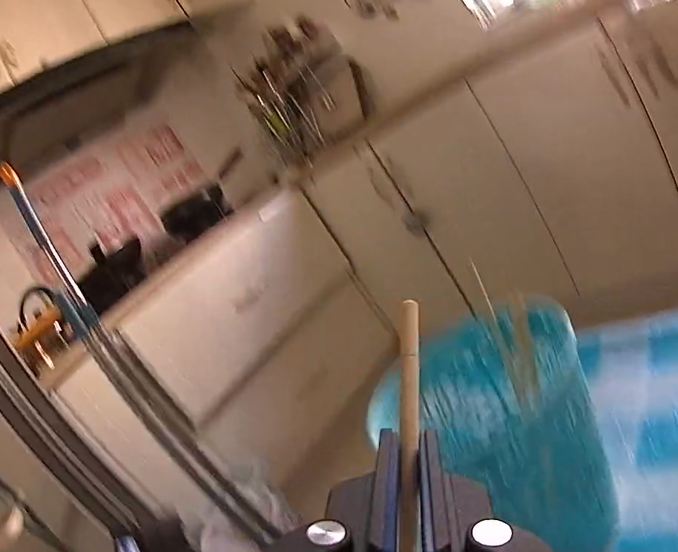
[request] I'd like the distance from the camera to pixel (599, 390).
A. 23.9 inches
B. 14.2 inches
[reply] B
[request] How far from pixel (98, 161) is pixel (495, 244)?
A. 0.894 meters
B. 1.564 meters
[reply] B
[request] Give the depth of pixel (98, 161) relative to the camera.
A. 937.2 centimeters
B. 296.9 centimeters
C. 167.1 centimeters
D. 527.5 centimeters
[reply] C
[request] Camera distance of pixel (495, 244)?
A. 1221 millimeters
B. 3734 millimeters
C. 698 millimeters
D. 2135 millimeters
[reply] A
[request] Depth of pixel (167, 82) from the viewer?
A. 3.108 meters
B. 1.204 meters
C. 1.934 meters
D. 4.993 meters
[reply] C
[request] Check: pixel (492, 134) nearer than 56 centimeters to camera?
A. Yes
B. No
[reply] B
